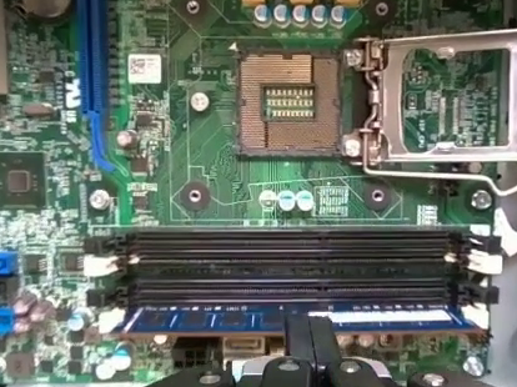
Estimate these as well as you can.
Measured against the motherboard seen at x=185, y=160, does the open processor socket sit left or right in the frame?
Right.
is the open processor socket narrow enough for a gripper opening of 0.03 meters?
No.
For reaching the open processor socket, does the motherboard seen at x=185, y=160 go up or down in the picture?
Up.
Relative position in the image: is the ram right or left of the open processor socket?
Left.
